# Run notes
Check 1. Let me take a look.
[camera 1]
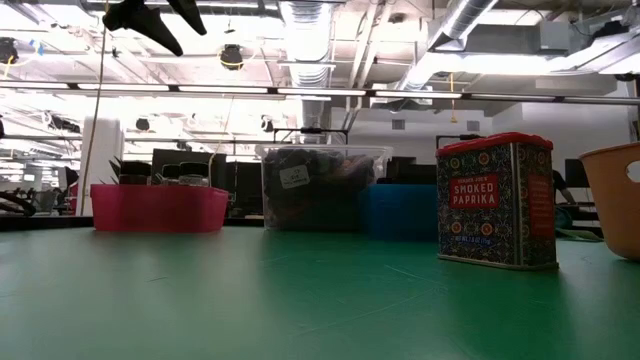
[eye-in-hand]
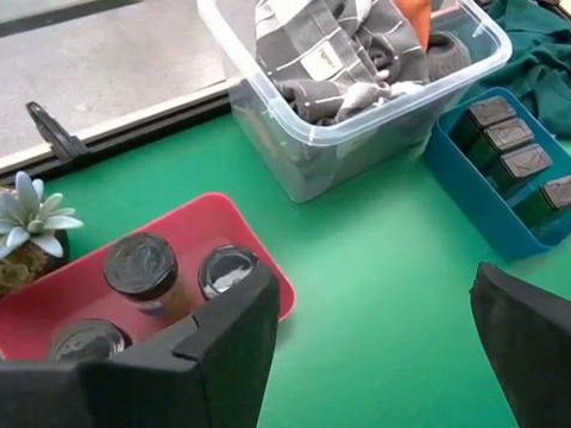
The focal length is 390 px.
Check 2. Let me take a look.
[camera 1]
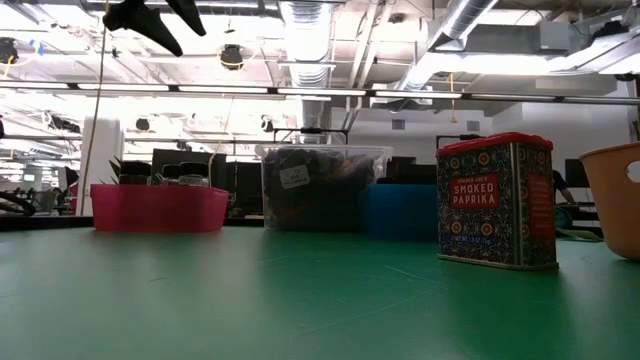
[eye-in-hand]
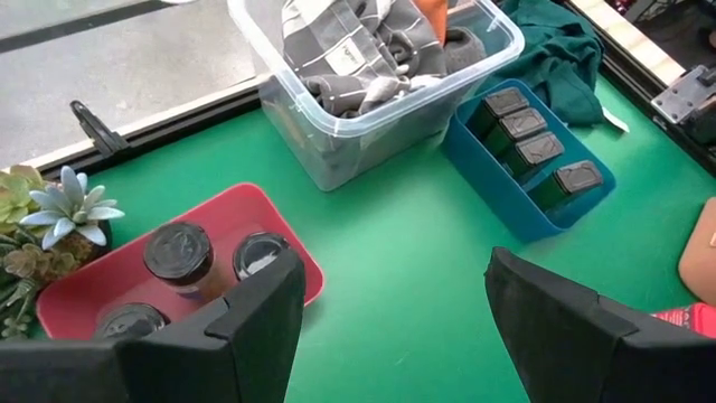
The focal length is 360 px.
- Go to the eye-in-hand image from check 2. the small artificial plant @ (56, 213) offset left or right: Left by 23.7 centimeters
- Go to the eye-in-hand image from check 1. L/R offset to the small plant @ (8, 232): Left by 23.6 centimeters
